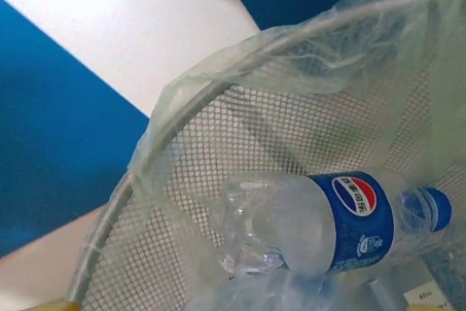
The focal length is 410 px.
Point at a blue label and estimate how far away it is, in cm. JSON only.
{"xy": [357, 198], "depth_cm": 21.4}
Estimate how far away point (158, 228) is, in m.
0.206
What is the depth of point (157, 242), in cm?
20.7
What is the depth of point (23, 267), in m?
0.542
